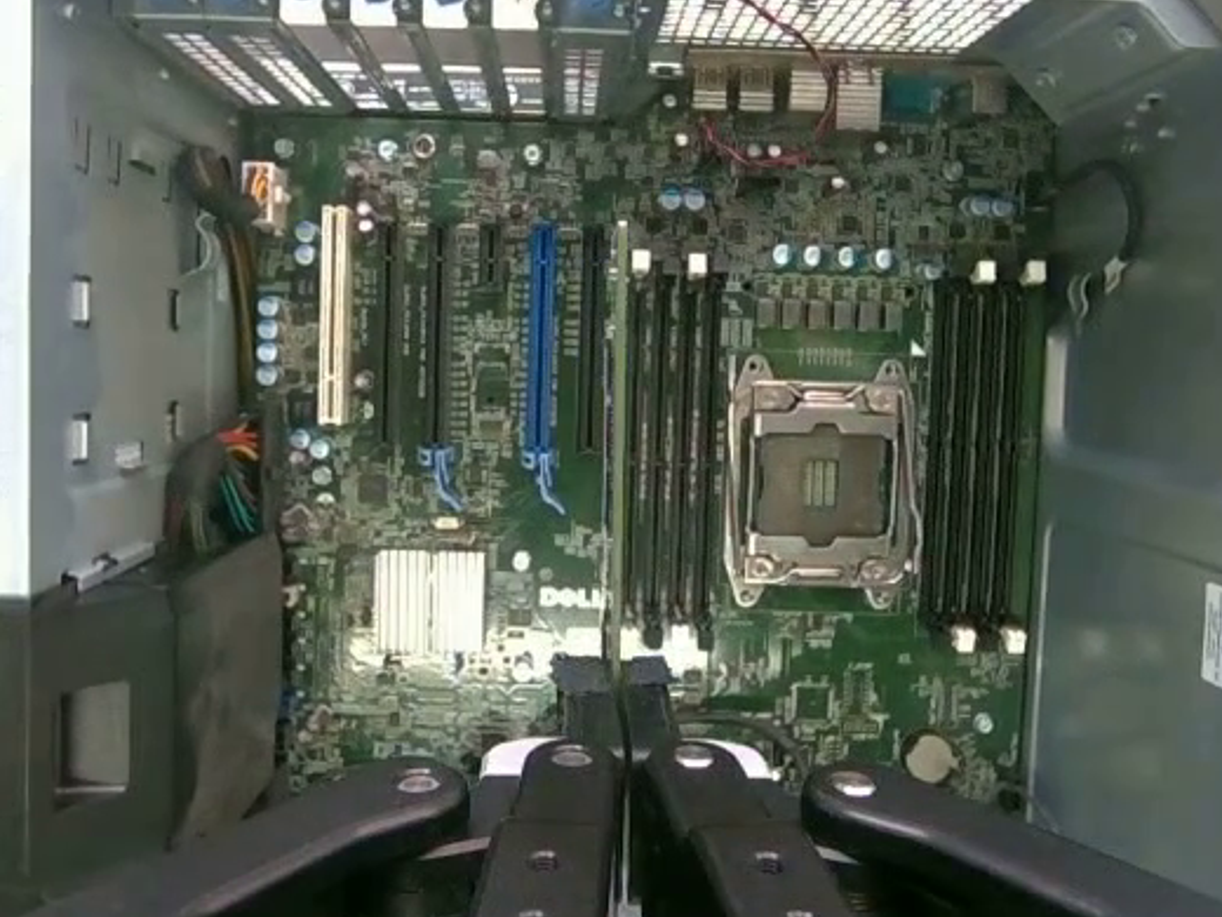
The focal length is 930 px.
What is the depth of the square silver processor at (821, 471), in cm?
37.7
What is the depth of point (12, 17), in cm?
22.6
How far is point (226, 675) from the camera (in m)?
0.302
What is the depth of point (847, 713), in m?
0.385
